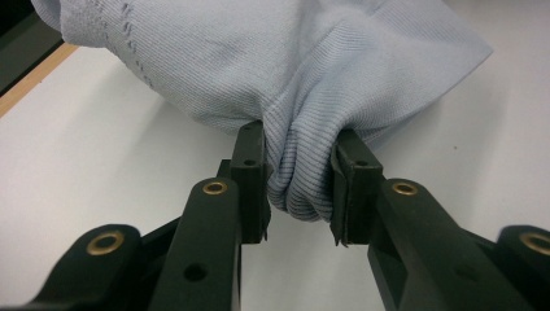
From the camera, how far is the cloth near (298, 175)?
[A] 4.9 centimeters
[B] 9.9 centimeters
B
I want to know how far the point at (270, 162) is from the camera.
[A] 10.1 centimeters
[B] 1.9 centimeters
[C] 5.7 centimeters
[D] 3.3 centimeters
A
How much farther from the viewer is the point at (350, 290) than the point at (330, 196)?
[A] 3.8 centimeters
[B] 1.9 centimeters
A
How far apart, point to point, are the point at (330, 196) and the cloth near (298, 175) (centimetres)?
1.3 centimeters
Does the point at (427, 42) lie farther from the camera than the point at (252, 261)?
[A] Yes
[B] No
B
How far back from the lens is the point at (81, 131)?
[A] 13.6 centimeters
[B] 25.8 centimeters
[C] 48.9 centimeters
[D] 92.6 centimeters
B
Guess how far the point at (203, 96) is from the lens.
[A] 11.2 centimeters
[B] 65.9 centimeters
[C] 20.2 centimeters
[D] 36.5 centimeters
A
